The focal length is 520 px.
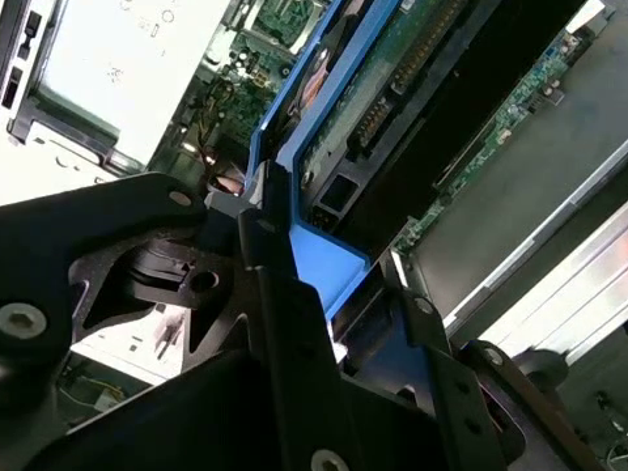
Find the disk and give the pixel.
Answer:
(412,87)

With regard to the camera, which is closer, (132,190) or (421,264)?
(132,190)

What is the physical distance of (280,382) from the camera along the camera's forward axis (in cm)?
7.4

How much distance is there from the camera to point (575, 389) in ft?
5.698

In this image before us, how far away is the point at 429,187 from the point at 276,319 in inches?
2.34

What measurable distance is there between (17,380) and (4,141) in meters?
0.294

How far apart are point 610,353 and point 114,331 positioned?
158.9 cm

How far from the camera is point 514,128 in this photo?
0.464 meters

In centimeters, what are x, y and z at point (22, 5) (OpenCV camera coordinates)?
(-15.3, -12.1, 26.4)

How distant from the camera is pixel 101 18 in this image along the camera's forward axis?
27.9cm

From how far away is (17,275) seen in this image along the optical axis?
71mm

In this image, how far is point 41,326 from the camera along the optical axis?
0.066 m

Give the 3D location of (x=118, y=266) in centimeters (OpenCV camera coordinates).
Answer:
(-3.9, 0.6, 10.0)

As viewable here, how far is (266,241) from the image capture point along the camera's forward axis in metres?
0.112

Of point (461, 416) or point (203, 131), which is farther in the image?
point (203, 131)

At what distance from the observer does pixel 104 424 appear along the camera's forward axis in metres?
0.064

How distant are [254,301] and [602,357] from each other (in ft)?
6.096

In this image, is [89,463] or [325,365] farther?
[325,365]
